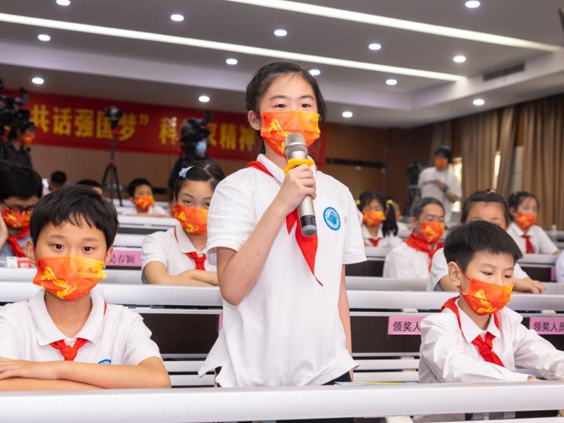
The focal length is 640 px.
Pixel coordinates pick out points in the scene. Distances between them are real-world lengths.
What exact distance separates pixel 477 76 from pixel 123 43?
4.93 meters

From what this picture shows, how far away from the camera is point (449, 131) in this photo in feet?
37.4

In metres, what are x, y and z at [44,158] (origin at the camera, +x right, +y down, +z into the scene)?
(-3.98, -0.89, 10.74)

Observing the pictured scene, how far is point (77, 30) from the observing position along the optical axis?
7.73m

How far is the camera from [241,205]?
1.22 meters

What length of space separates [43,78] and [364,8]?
5.20 meters

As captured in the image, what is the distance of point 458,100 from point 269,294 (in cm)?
919

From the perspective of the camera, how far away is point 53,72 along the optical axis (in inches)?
351

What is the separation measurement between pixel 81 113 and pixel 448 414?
34.7ft

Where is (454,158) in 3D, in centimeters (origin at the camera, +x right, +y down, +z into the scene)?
(307, -95, 1142)

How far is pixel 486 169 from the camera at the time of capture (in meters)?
10.5

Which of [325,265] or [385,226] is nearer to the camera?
[325,265]

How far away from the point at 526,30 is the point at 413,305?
20.2 ft

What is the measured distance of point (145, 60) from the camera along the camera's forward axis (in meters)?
9.03

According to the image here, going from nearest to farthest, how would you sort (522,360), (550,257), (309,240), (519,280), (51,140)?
(309,240) < (522,360) < (519,280) < (550,257) < (51,140)

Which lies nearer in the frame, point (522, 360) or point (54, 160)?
point (522, 360)

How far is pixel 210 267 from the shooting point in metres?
2.28

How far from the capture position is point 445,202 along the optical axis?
871 centimetres

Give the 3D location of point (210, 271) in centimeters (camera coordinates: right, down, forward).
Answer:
(-25, 20, 218)

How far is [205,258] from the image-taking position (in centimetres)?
228

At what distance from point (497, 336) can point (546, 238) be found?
3.54 metres

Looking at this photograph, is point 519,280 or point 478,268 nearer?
point 478,268

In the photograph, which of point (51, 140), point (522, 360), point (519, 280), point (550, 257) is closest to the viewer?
point (522, 360)
